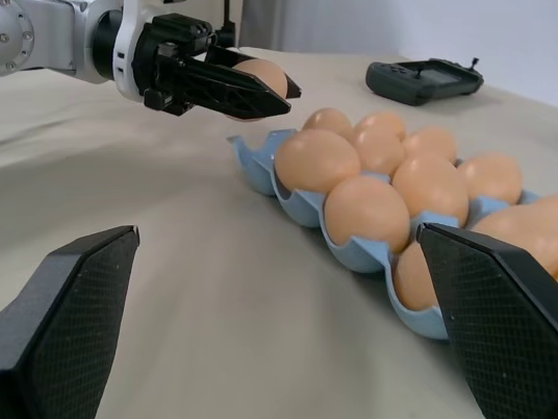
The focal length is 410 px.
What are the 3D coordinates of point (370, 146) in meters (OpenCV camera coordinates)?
(0.060, -0.042, 0.277)

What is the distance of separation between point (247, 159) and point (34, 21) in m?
0.168

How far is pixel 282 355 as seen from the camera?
0.178 meters

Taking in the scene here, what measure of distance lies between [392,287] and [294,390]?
66 mm

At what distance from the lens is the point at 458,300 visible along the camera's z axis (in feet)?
0.286

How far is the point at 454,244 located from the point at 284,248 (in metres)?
0.164

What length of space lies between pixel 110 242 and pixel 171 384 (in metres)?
0.096

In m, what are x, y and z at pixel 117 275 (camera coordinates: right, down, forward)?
(-0.035, 0.014, 0.087)

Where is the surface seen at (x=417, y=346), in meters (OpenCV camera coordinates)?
(0.065, 0.064, 0.195)

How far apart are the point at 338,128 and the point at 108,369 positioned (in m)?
0.261

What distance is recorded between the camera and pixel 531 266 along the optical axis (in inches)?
2.94

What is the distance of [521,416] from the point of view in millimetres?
68

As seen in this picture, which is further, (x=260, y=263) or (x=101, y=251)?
(x=260, y=263)

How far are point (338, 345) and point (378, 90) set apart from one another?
1.604 feet

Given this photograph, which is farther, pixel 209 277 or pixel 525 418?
pixel 209 277

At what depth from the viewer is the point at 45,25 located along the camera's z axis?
26.5 cm

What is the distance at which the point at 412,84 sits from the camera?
567mm

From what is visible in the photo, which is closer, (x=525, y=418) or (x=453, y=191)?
(x=525, y=418)

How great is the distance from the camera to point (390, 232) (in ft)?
0.687

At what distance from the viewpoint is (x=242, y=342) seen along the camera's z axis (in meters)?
0.181

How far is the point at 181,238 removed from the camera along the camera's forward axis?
0.241 metres

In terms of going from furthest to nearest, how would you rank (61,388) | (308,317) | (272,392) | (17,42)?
(17,42)
(308,317)
(272,392)
(61,388)

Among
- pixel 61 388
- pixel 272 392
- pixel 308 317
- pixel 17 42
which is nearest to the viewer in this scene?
pixel 61 388
